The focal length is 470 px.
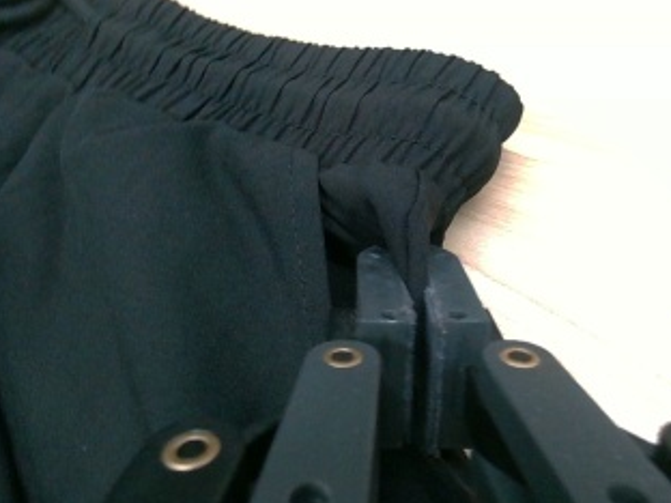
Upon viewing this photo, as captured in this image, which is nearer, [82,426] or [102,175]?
[82,426]

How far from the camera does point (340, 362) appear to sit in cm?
7.2

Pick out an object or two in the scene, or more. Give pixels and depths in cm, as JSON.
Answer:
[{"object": "shorts", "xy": [127, 241], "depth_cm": 13.8}]

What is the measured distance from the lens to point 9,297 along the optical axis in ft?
0.495

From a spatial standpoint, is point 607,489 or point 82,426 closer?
point 607,489

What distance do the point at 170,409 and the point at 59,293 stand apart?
6.9 cm

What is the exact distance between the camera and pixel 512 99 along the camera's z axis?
0.128m

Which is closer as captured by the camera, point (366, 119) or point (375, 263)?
point (375, 263)

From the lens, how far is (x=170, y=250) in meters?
0.132

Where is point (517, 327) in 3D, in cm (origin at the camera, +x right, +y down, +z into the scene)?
(4.6, 1.9, 11.5)

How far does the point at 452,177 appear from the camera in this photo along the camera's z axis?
4.86 inches

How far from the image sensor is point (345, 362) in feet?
0.236

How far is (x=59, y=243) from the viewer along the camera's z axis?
0.160 m

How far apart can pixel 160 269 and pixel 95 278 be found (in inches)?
1.06

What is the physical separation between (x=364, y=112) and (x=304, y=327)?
7.9cm

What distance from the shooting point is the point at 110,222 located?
0.146m

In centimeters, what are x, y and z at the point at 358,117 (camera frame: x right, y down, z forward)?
(0.8, -4.4, 15.4)

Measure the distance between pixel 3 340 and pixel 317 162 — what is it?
0.104m
